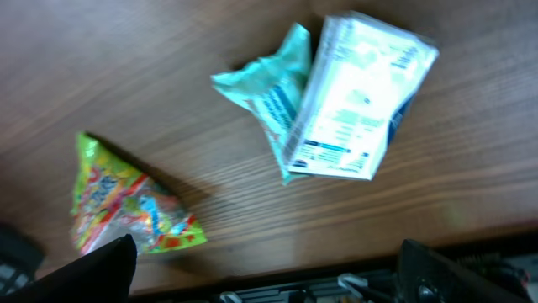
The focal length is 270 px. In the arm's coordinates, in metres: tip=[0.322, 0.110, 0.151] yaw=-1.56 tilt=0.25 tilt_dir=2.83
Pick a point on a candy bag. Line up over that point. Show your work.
Candy bag: pixel (123, 205)
Where the gripper would land: (282, 87)
Gap right in the image ≈ -0.169 m
Gap up in the image ≈ -0.145 m
Image right, in the arm's axes = (cos(yaw), sin(yaw)) = (cos(-1.56), sin(-1.56)) = (0.011, -1.000)
Image up, in the arm's axes = (-sin(yaw), cos(yaw)) = (1.000, 0.011)
Move = gap right × image right + gap up × image up = -0.169 × (0.011, -1.000) + (-0.145) × (1.000, 0.011) = (-0.147, 0.167) m
Goal = tip + move = (0.322, 0.110) + (-0.147, 0.167) = (0.175, 0.277) m
Distance to move = √((-0.147)² + 0.167²) = 0.222 m
Lined up before the move (within 0.02 m)? 0.222 ≥ 0.02, so no
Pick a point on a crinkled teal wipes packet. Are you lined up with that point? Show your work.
Crinkled teal wipes packet: pixel (264, 87)
Where the gripper would land: (282, 87)
Gap right in the image ≈ -0.013 m
Gap up in the image ≈ -0.002 m
Image right, in the arm's axes = (cos(yaw), sin(yaw)) = (cos(-1.56), sin(-1.56)) = (0.011, -1.000)
Image up, in the arm's axes = (-sin(yaw), cos(yaw)) = (1.000, 0.011)
Move = gap right × image right + gap up × image up = -0.013 × (0.011, -1.000) + (-0.002) × (1.000, 0.011) = (-0.002, 0.013) m
Goal = tip + move = (0.322, 0.110) + (-0.002, 0.013) = (0.320, 0.123) m
Distance to move = √((-0.002)² + 0.013²) = 0.013 m
Lined up (within 0.02 m)? 0.013 < 0.02, so yes
